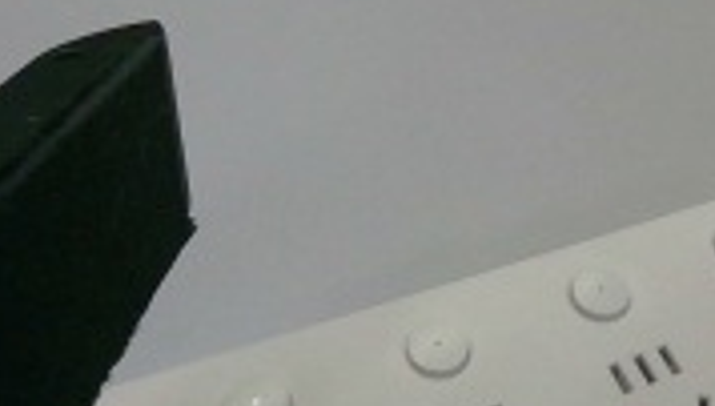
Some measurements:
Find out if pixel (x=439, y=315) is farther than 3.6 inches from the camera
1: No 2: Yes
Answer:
2: Yes
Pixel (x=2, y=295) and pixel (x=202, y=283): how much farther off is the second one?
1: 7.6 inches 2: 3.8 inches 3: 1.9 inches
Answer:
1: 7.6 inches
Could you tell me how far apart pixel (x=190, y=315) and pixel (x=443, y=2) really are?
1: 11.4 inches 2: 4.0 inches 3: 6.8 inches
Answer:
3: 6.8 inches
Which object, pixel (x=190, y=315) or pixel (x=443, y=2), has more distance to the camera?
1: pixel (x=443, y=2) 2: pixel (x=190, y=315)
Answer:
1: pixel (x=443, y=2)
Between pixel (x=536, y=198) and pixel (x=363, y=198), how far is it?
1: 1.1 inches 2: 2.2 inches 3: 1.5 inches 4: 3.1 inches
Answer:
2: 2.2 inches
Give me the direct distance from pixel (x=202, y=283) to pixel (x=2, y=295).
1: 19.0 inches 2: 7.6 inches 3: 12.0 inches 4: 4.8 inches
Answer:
2: 7.6 inches
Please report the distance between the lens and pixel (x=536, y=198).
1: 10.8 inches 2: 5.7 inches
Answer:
1: 10.8 inches
